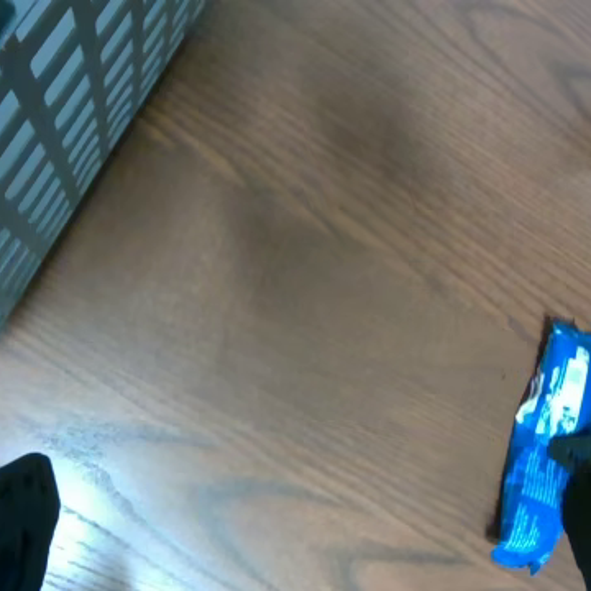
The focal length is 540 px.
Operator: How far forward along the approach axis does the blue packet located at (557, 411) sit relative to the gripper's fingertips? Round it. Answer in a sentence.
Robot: Ignoring sideways offset, the blue packet located at (557, 411) is ahead of the fingertips along the gripper's pointing direction by 11 in.
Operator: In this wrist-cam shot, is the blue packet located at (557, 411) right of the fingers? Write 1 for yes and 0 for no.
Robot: 1
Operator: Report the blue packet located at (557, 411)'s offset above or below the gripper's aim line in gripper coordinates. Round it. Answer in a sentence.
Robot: For the arm to point straight at the blue packet located at (557, 411), its up/down shift in the tool frame is 8 in down.
